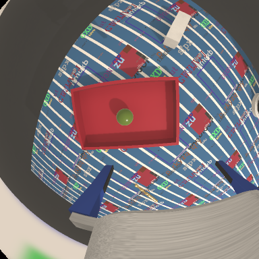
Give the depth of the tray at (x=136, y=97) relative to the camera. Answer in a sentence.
It's roughly 28 centimeters from the lens.
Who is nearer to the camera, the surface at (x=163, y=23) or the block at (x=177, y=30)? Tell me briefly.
the block at (x=177, y=30)
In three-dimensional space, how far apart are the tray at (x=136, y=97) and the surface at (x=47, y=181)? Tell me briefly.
About 56 centimeters.
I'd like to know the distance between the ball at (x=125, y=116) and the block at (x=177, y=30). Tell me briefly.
Roughly 23 centimeters.
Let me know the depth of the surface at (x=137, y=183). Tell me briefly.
Depth: 36 centimeters.
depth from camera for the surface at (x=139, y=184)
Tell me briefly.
Close to 36 centimeters.
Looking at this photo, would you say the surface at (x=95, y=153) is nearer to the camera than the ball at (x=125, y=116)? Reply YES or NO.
NO
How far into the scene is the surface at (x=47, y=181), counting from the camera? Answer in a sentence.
I'd say 44 centimeters.
